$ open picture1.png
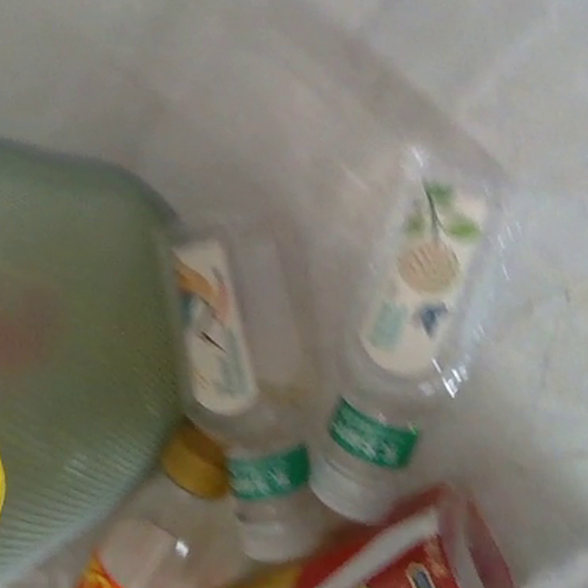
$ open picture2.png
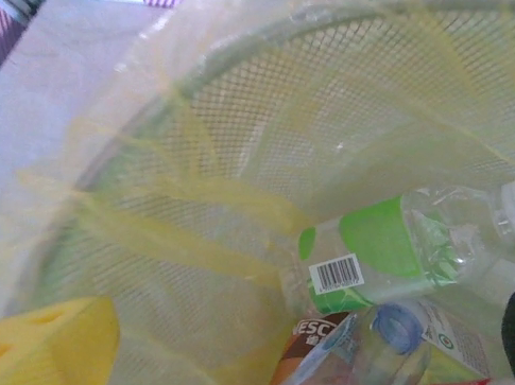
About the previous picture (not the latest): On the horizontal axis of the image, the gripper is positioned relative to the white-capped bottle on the left.
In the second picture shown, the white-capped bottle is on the right.
